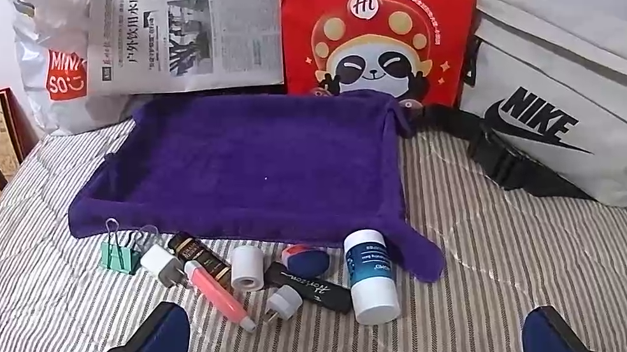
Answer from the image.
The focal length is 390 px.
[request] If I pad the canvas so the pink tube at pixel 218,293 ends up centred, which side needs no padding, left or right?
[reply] right
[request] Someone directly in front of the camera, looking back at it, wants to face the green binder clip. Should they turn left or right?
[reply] right
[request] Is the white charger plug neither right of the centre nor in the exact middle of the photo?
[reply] yes
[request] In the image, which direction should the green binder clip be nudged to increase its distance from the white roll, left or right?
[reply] left
